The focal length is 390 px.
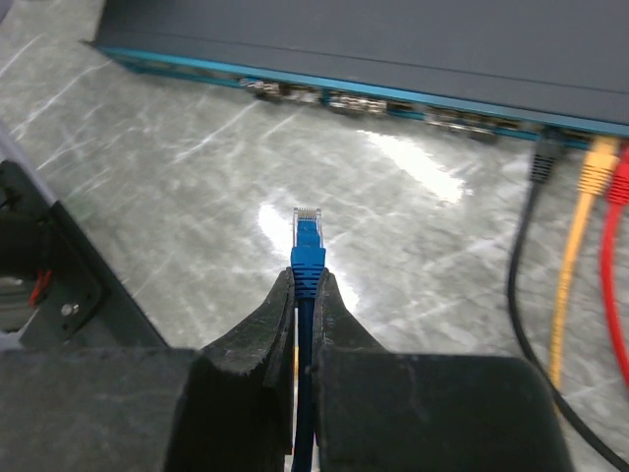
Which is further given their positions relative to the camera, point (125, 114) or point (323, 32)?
point (125, 114)

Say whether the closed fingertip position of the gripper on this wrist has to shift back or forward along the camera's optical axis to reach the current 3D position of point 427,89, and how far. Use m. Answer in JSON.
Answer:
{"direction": "forward", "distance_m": 0.083}

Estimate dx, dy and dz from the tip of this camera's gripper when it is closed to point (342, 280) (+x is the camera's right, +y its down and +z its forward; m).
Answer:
(0.021, 0.016, 0.136)

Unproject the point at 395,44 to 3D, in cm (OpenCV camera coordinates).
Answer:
(4.6, -11.8, 24.1)

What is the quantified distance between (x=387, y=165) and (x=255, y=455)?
9.50 inches

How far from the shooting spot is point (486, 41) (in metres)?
0.223

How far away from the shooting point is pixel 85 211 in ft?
1.231

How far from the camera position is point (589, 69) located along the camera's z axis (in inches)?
8.07

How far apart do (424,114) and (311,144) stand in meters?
0.087

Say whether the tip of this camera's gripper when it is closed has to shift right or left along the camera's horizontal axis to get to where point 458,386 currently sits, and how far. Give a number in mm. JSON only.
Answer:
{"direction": "right", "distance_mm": 17}

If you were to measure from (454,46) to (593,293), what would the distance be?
171 millimetres

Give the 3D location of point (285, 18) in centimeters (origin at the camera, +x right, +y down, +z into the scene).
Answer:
(-2.5, -15.0, 26.8)

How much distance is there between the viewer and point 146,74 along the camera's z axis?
14.21 inches

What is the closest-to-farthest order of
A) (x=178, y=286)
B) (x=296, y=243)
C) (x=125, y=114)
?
(x=296, y=243)
(x=178, y=286)
(x=125, y=114)

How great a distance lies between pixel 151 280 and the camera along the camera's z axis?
34.3 centimetres

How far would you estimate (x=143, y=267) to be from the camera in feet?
1.137

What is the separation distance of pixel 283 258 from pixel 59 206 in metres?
0.252

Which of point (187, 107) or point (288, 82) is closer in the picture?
point (288, 82)

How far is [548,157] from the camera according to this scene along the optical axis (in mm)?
233

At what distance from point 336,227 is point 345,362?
257 millimetres

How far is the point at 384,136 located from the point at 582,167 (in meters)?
0.128

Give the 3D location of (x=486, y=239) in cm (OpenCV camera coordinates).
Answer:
(10.9, 0.4, 25.5)

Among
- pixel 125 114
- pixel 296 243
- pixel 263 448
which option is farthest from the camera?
pixel 125 114

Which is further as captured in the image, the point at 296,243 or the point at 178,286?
the point at 178,286

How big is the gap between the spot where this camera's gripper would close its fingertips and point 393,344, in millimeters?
145

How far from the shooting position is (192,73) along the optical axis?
1.062 feet

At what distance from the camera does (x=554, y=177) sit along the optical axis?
9.63 inches
